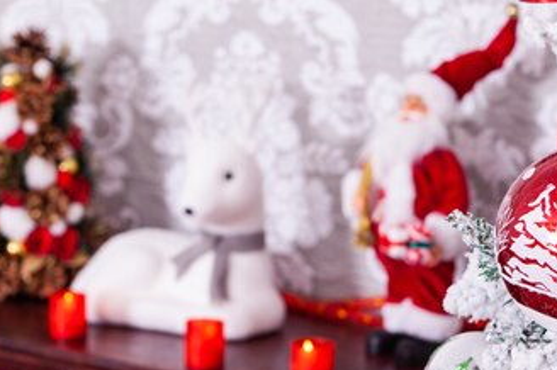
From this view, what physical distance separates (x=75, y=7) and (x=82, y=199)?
0.32m

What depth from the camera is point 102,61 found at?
6.25 feet

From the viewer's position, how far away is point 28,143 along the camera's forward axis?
1762mm

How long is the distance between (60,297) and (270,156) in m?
0.38

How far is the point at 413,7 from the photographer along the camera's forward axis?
64.0 inches

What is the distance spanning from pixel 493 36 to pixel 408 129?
216 millimetres

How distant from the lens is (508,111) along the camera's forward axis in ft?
5.19

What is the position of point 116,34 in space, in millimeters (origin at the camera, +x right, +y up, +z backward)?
(-251, 233, -1887)

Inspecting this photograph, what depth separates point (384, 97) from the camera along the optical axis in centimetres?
167

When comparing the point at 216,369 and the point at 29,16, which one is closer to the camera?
the point at 216,369

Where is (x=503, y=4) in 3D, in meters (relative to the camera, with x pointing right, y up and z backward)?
(0.29, 0.23, -1.56)

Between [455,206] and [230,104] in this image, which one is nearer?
[455,206]

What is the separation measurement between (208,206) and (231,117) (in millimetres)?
251

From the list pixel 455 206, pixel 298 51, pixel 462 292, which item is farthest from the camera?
pixel 298 51

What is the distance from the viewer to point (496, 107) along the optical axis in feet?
5.22

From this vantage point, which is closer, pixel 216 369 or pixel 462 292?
pixel 462 292

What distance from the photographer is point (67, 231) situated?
179 cm

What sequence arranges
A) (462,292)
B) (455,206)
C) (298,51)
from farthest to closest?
1. (298,51)
2. (455,206)
3. (462,292)

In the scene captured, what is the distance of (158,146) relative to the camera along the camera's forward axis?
1.88m

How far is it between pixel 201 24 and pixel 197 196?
343 mm

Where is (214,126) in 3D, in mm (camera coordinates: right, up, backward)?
(-95, 88, -1811)

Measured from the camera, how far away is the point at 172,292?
1.64 meters

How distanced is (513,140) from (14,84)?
72 centimetres
